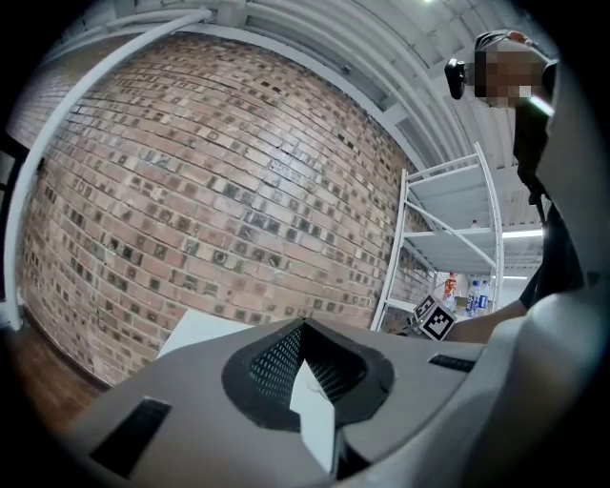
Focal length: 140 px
How far does the spot at pixel x=374, y=326 lie from the point of view of this shot in inches? Round it.
Answer: 29 inches
Which sits in front relative to the camera, the spot at pixel x=319, y=116 or the spot at pixel x=394, y=130?
Answer: the spot at pixel x=319, y=116
What's the extra depth of the spot at pixel x=262, y=127 beyond the spot at pixel x=177, y=277 in inches? Round it.
Answer: 6 inches
From this vantage point, how far off is the spot at pixel x=353, y=176 in inches? Round it.
Answer: 30 inches
If I'm looking through this camera, how far away is the spot at pixel x=291, y=118 in inches? Round it.
Answer: 24 inches
How long would a straight line from the spot at pixel x=374, y=326 to the spot at pixel x=291, y=118 be in inches? Round it.
Answer: 49 inches
How far apart, point to point, are the spot at pixel x=353, y=176 and the spot at pixel x=262, y=127 in inches? Round it.
Answer: 21 inches
